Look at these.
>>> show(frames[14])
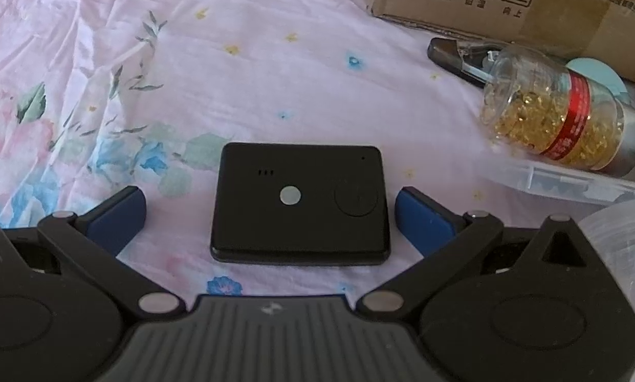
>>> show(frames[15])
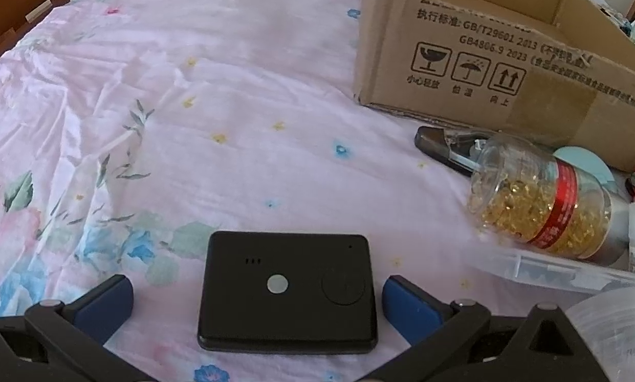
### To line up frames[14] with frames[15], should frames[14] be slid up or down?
Down.

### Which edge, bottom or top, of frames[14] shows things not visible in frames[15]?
Bottom.

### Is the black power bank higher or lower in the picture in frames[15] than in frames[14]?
Lower.

